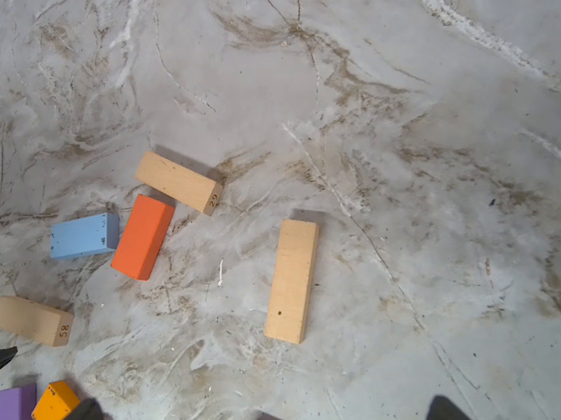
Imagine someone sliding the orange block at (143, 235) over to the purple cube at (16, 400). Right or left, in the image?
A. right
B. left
B.
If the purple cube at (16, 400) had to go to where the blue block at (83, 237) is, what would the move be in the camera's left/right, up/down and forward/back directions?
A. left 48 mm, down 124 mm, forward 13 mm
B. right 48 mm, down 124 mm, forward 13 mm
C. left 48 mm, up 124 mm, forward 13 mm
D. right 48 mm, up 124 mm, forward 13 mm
D.
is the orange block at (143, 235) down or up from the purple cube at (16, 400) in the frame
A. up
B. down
A.
